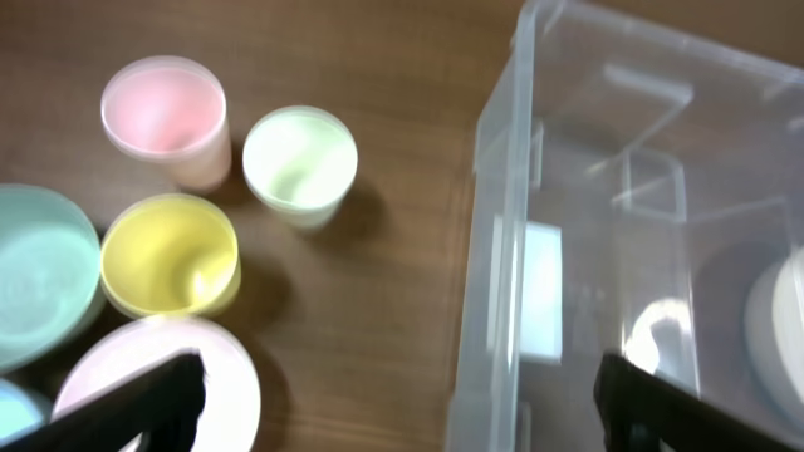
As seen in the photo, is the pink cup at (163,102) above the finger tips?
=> yes
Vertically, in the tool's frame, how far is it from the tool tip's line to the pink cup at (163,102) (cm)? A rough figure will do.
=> 2 centimeters up
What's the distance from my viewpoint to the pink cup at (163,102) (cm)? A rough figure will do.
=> 31 centimeters
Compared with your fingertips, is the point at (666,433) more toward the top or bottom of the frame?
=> bottom
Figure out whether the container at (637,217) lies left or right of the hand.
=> right
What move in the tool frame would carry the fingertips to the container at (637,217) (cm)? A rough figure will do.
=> 25 centimeters right, 11 centimeters down and 31 centimeters forward
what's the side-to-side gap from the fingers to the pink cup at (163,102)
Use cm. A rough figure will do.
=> 18 centimeters left
